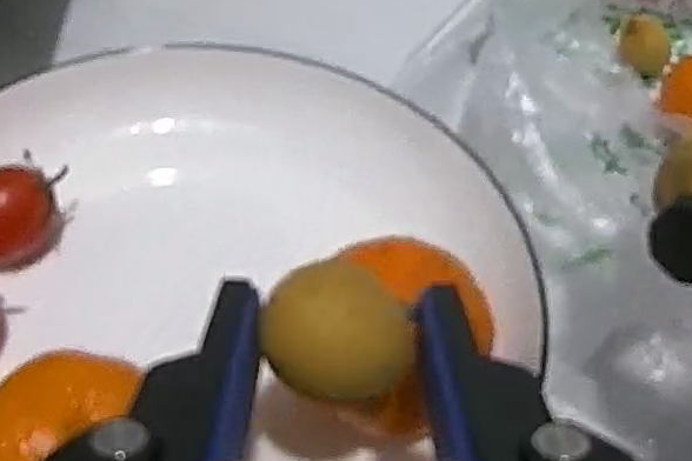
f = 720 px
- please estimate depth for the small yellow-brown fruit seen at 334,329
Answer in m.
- Maybe 0.108 metres.
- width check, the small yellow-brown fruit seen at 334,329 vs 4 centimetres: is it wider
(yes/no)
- No.
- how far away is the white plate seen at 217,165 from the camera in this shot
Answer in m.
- Approximately 0.220 metres.
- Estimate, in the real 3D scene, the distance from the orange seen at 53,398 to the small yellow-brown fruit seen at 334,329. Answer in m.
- Estimated: 0.055 metres.
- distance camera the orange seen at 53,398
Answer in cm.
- The orange seen at 53,398 sits about 11.7 centimetres away.
